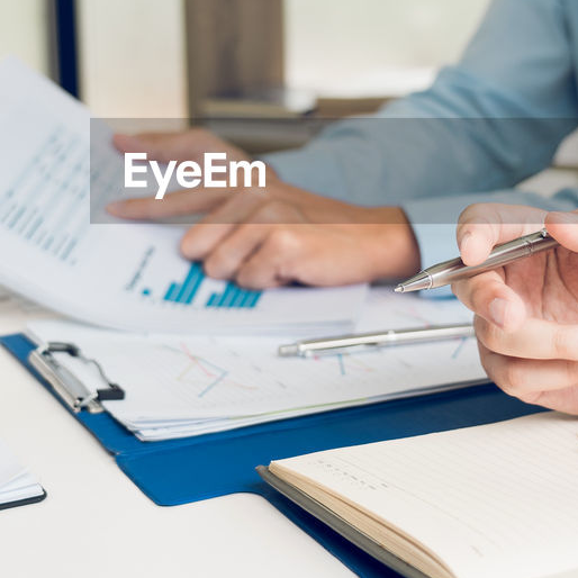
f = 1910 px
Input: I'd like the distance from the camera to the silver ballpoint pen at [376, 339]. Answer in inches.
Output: Approx. 43.6 inches
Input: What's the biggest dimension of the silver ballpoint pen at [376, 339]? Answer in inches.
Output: Approx. 4.6 inches
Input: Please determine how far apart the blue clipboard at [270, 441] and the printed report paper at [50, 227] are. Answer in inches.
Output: Approx. 11.3 inches
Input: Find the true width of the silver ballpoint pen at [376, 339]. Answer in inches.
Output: Approx. 0.3 inches
